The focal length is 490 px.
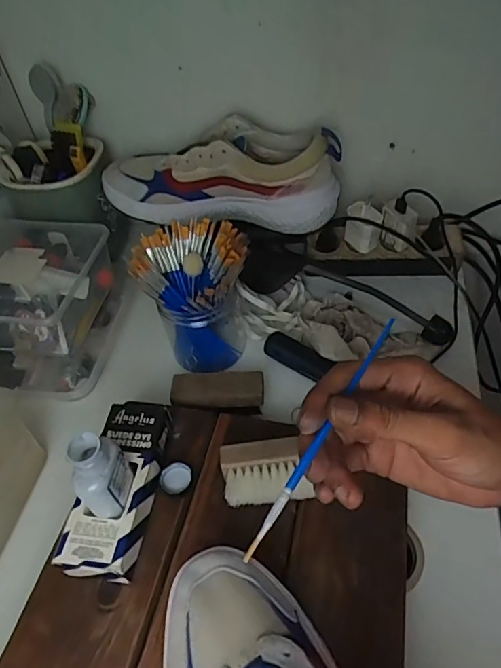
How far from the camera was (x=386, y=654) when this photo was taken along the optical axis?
330 millimetres

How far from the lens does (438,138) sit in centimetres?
57.2

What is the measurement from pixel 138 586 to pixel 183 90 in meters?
0.656

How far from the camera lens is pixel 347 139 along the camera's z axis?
0.658 meters

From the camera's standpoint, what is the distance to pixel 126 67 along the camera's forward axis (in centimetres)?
72.7

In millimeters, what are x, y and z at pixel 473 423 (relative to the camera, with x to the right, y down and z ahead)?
(125, 50, 271)

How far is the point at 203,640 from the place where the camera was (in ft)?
0.982

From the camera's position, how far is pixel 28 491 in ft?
1.610

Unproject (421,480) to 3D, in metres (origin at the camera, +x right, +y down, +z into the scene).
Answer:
(0.111, 0.095, 0.314)

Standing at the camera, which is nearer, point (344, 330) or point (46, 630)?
point (46, 630)

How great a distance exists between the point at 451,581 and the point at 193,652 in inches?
11.98

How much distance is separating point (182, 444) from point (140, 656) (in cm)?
17.1

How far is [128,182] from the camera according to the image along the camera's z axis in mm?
604

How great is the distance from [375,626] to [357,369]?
0.198 meters

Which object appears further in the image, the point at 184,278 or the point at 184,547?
the point at 184,278

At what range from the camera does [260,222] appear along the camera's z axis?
609 mm

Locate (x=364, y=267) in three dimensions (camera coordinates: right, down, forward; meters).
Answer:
(0.150, -0.088, 0.639)

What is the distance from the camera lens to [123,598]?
375 mm

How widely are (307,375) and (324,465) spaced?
0.262 m

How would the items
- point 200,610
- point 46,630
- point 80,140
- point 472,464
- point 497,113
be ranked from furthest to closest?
point 80,140
point 497,113
point 46,630
point 200,610
point 472,464

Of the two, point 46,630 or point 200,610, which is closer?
point 200,610

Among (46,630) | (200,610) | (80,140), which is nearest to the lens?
(200,610)

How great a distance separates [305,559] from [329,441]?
153mm
